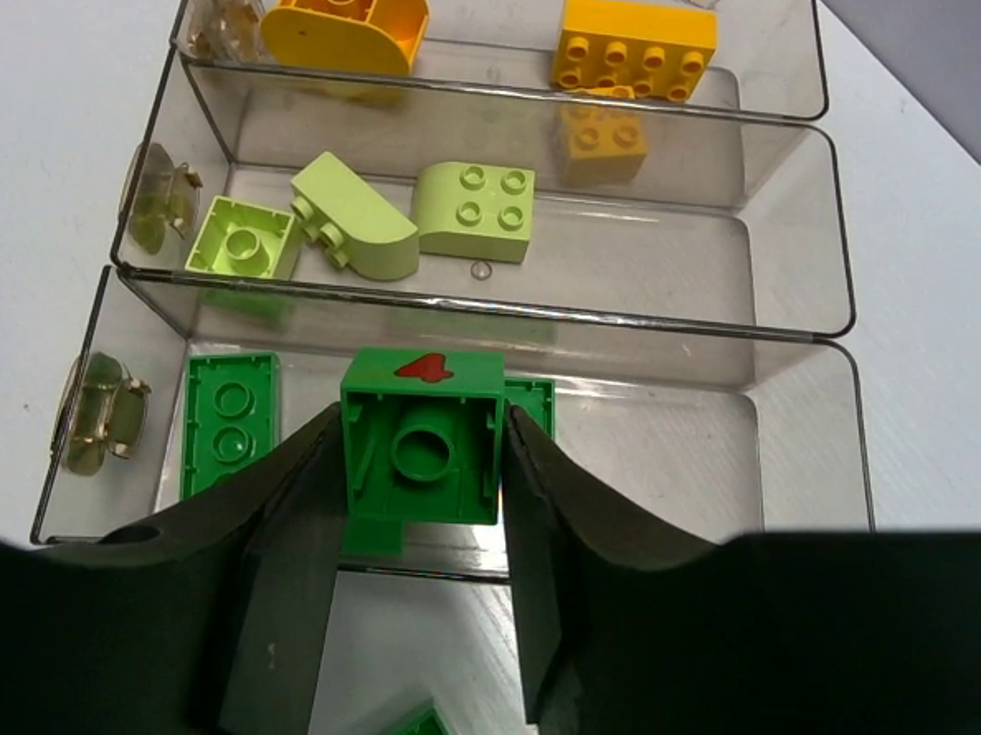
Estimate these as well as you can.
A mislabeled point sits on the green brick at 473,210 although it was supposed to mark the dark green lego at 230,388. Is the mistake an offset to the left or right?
right
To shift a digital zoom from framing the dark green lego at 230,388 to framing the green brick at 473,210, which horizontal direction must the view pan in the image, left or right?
right
